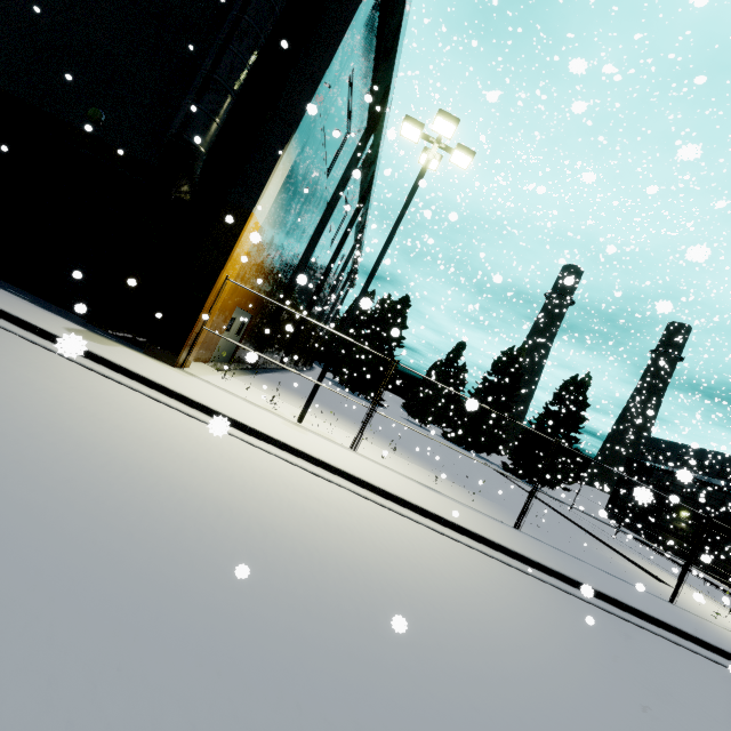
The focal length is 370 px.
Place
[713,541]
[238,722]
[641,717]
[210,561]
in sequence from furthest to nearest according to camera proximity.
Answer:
[713,541], [641,717], [210,561], [238,722]

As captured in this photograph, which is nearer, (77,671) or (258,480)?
(77,671)

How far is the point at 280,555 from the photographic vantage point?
4.40 meters

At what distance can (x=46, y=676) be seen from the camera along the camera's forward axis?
2.13 metres

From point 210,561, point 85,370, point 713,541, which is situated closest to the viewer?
point 210,561

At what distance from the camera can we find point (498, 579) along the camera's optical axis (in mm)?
7137

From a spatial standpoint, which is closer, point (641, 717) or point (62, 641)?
point (62, 641)

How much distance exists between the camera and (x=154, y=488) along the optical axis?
178 inches

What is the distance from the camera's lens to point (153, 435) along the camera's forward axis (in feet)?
19.7

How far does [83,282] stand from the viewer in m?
10.9

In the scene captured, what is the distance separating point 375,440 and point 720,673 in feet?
37.9

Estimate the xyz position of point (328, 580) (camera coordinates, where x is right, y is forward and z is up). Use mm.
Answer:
(-444, 4367, -2573)

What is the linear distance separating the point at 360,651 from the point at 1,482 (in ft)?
12.2

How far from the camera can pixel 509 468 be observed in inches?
1523

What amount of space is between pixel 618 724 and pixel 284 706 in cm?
439

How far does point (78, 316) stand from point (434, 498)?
38.2ft

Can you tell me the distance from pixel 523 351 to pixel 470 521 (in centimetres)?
3673

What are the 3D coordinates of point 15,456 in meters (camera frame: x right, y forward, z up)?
(-3.71, 3.87, -0.96)

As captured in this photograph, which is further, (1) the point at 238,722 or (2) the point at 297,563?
(2) the point at 297,563

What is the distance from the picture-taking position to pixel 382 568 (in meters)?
5.32

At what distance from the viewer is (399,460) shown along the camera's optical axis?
13125 millimetres

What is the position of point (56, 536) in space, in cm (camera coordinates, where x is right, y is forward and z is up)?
(-264, 312, -146)

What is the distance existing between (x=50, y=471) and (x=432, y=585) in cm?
517
